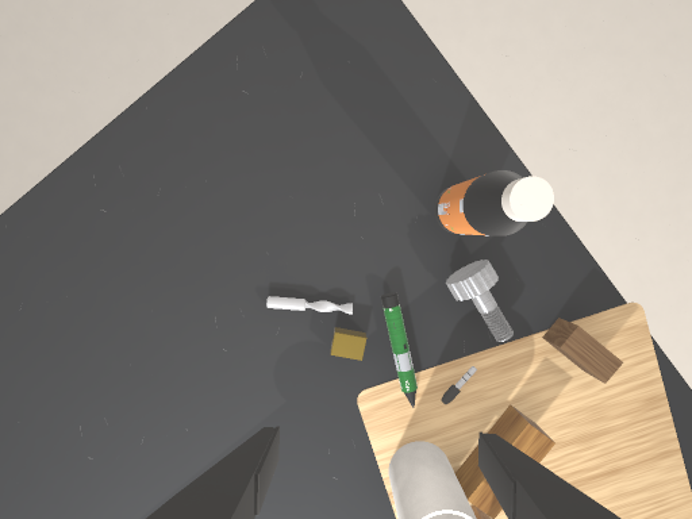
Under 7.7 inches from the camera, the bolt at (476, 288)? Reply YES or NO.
NO

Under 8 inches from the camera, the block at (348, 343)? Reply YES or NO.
NO

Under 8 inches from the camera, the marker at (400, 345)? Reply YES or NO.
NO

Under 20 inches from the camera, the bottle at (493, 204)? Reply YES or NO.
YES

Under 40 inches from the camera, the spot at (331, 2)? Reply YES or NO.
YES

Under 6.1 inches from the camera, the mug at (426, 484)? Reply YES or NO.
NO

